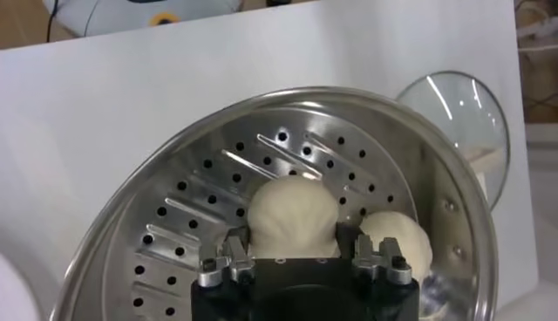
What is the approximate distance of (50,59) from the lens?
302 mm

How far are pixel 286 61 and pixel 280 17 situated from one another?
0.06 metres

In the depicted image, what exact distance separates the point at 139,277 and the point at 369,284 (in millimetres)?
164

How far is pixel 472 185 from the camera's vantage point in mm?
207

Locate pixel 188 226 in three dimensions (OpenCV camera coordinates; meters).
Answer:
(-0.070, 0.046, 0.217)

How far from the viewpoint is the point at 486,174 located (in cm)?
51.1

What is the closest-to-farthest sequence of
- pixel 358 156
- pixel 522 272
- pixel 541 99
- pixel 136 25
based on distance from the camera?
1. pixel 358 156
2. pixel 522 272
3. pixel 136 25
4. pixel 541 99

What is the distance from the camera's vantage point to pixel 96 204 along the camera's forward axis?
1.075 ft

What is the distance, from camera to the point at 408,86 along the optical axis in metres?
0.45

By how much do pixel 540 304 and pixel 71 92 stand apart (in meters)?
0.84

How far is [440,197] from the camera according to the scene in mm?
245

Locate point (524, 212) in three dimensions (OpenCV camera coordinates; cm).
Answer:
(47.7, 9.1, 55.7)

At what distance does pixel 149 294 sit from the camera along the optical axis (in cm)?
21.4

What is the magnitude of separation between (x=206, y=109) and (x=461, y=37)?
431 mm

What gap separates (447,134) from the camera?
47.9 centimetres

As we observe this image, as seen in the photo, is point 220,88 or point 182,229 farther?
point 220,88

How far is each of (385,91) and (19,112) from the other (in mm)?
457

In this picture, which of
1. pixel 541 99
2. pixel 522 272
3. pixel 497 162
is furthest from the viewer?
pixel 541 99

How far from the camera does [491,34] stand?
1.605ft

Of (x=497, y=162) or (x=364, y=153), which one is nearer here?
(x=364, y=153)

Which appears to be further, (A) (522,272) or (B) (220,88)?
(A) (522,272)

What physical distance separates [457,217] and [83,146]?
0.38m

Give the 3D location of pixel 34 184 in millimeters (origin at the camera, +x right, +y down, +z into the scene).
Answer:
(-267, 20, 307)
